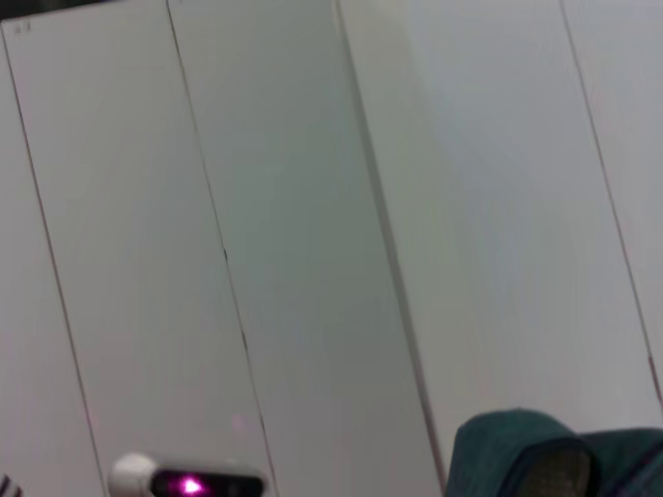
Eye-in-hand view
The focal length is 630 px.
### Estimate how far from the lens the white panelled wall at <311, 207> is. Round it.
1.5 m

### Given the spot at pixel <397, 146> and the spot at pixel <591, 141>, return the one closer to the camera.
the spot at pixel <591, 141>

